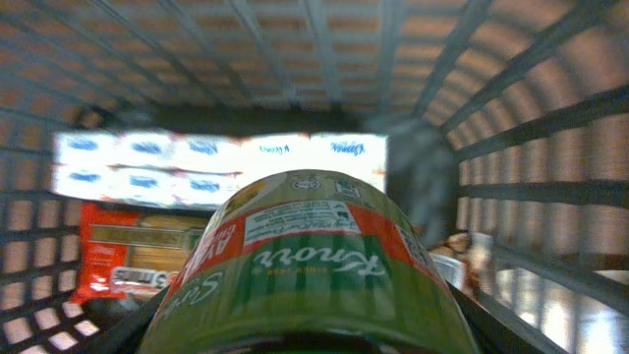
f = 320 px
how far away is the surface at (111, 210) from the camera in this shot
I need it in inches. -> 11.8 in
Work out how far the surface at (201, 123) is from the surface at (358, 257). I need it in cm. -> 26.6 cm
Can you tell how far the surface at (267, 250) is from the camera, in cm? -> 6.9 cm
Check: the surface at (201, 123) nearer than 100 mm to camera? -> no
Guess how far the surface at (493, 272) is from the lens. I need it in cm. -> 19.6 cm
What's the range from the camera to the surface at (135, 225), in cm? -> 29.2 cm
